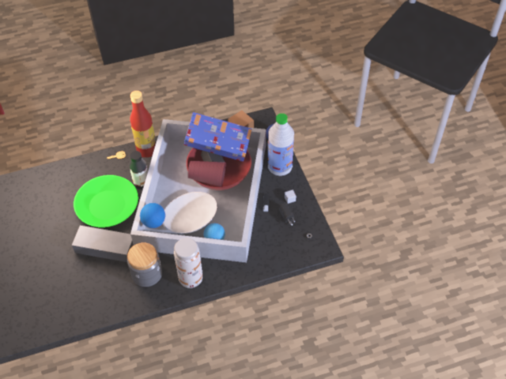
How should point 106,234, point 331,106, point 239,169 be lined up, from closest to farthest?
point 106,234
point 239,169
point 331,106

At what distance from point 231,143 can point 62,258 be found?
0.55 metres

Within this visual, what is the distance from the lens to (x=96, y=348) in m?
2.67

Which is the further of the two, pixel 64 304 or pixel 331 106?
pixel 331 106

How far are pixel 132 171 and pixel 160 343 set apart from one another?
955 mm

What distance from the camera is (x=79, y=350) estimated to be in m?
2.67

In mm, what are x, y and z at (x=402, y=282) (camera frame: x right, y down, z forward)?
(589, 367, 2832)

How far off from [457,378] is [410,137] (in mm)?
1147

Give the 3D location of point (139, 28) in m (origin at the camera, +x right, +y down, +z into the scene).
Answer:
(-0.547, -0.780, 3.458)

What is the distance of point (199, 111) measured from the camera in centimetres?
338.3

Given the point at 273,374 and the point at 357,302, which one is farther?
the point at 357,302

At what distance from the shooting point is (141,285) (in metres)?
1.83

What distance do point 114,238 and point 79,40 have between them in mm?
2083

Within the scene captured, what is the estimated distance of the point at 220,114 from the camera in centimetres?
337.3

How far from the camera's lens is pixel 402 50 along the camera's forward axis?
2954mm

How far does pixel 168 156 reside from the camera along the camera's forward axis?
208.8cm

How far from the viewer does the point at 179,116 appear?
132.51 inches

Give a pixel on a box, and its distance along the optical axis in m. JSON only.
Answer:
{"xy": [217, 136], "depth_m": 1.994}
